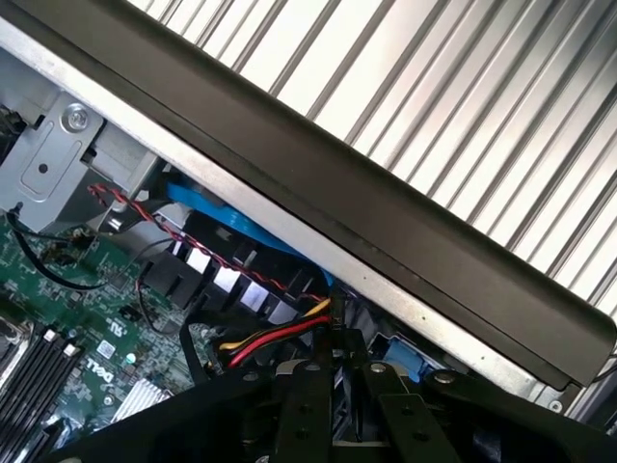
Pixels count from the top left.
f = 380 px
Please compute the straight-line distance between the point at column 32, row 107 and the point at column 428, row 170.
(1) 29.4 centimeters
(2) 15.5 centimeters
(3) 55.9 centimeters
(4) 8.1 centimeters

(1) 29.4 centimeters

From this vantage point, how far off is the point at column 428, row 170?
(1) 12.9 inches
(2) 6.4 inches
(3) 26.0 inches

(1) 12.9 inches

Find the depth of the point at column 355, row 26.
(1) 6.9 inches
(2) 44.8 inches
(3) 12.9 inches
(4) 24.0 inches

(3) 12.9 inches

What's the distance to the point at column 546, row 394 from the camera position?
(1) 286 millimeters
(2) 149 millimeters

(2) 149 millimeters

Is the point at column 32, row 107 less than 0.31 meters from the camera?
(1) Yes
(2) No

(1) Yes

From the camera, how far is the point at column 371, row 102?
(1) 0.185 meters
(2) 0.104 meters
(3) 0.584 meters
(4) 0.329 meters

(4) 0.329 meters

